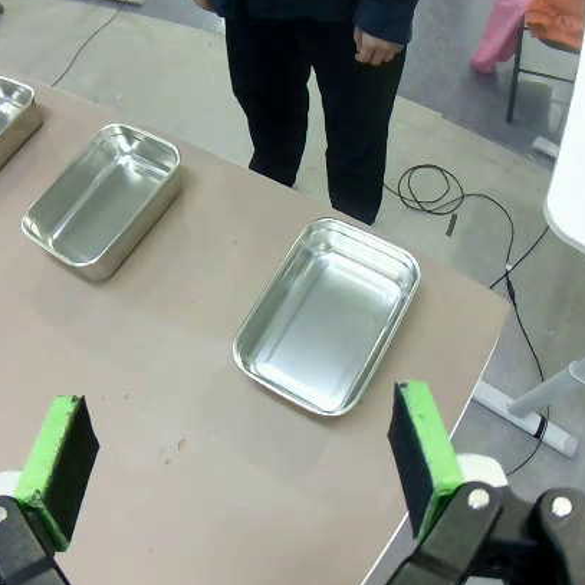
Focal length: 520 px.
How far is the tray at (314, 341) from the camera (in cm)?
51.6
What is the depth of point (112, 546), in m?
0.459
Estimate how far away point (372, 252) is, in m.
0.515
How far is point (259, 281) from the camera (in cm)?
55.9
